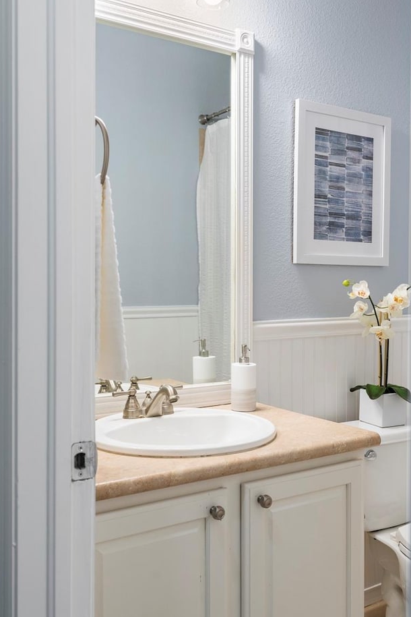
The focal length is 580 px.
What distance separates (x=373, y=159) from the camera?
2.32 meters

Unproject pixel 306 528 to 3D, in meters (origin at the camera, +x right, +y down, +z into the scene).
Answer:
(0.26, 0.57, 1.52)

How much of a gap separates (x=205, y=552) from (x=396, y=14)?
2.20 m

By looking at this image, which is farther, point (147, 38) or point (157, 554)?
point (147, 38)

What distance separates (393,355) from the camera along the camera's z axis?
8.10ft

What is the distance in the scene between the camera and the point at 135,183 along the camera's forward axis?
5.88ft

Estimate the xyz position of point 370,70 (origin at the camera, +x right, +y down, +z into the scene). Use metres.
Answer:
(0.66, -0.95, 2.32)

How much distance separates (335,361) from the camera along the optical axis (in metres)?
2.25

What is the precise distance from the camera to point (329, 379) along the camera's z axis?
2.23 m

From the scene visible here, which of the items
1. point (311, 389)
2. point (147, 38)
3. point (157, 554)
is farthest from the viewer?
point (311, 389)

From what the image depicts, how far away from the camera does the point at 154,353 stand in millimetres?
1830

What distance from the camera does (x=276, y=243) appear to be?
2081 mm

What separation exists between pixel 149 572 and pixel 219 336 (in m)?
0.85

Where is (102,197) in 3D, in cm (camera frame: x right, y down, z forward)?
(-27, -29, 149)

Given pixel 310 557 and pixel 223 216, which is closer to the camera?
pixel 310 557

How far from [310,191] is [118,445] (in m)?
1.22

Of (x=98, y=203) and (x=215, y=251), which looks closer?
(x=98, y=203)

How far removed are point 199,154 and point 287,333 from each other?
0.70m

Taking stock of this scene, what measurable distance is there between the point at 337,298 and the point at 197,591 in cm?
126

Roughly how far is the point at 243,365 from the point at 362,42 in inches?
55.3

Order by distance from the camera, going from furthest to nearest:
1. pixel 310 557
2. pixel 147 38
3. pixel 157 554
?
pixel 147 38 > pixel 310 557 > pixel 157 554

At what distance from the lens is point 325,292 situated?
7.27ft

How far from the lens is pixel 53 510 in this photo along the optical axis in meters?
0.81
